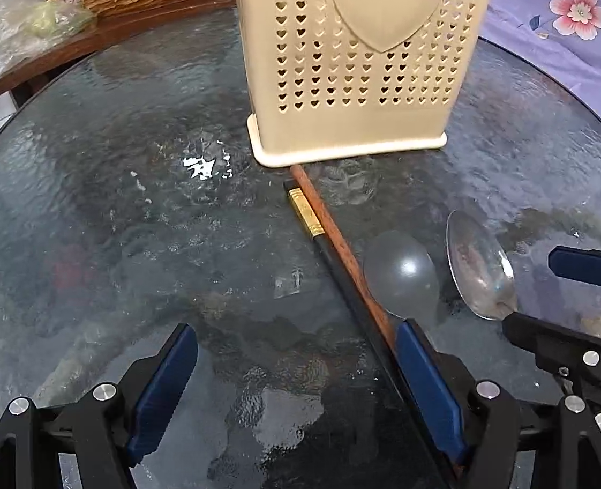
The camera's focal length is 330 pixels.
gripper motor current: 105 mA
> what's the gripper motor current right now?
The gripper motor current is 105 mA.
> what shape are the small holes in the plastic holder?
The small holes are heart-shaped.
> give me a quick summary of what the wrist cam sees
Black gripper fingers with blue pads are over a dark glass table with two chopsticks, metal spoons and a cream perforated holder on it.
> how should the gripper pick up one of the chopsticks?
Grip gently across its middle.
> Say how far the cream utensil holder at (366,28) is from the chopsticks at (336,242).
0.105 m
